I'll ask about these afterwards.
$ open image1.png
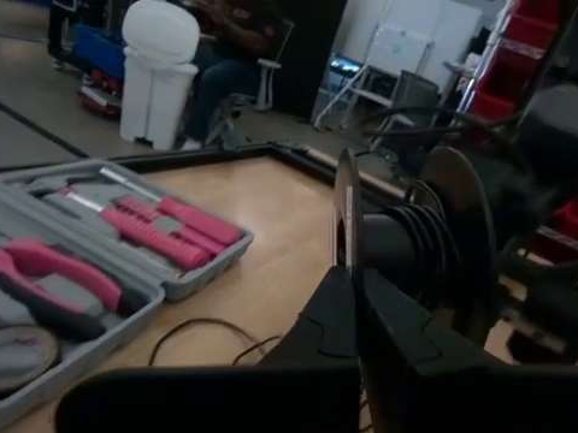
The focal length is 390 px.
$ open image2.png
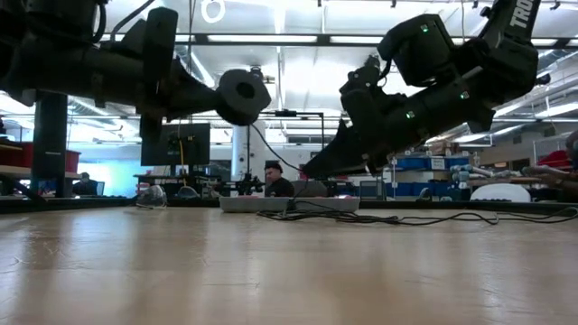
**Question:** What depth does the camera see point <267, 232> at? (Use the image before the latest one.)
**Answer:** Roughly 0.46 metres.

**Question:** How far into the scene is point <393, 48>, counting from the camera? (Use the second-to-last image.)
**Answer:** Roughly 3.94 metres.

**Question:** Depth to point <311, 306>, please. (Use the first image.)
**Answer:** Roughly 0.08 metres.

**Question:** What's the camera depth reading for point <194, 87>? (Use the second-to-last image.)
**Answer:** Roughly 2.68 metres.

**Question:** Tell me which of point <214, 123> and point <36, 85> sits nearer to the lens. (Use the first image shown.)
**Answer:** Point <214, 123>.

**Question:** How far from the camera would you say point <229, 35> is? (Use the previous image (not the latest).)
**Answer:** Roughly 2.67 metres.

